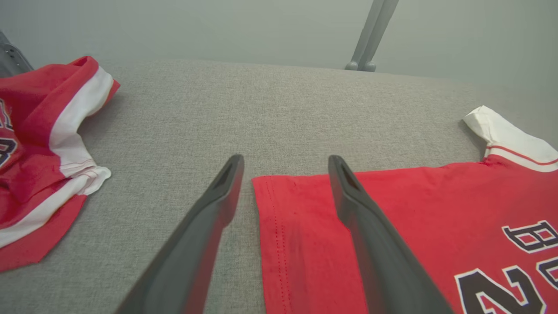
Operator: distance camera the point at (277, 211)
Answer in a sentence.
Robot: The point at (277, 211) appears at a camera distance of 17.0 centimetres.
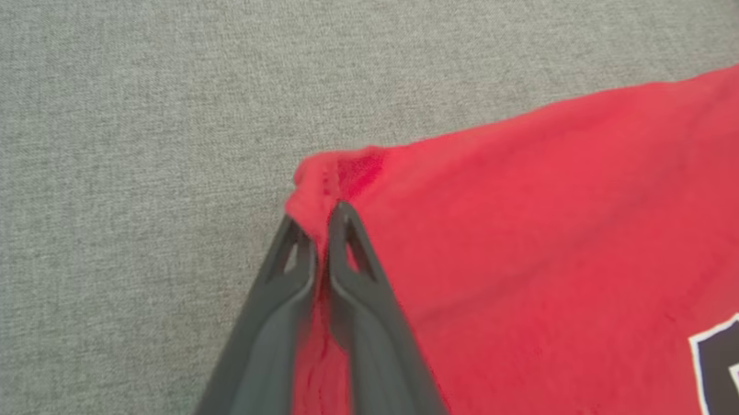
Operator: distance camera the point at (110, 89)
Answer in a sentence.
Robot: The point at (110, 89) appears at a camera distance of 15.8 centimetres.
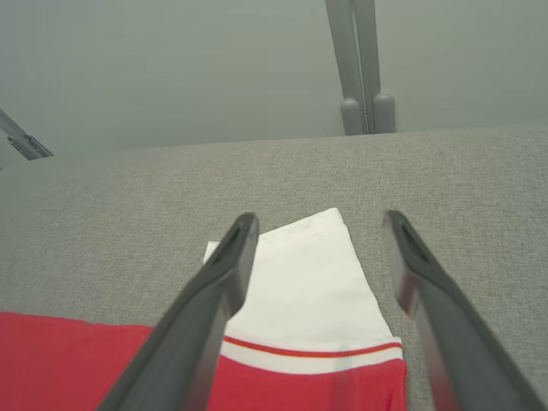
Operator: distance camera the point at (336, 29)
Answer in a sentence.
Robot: The point at (336, 29) appears at a camera distance of 51.4 centimetres.
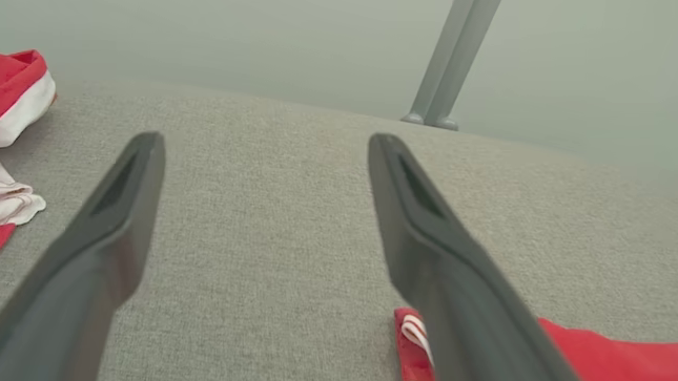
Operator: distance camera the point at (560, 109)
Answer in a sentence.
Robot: The point at (560, 109) appears at a camera distance of 93.7 centimetres.
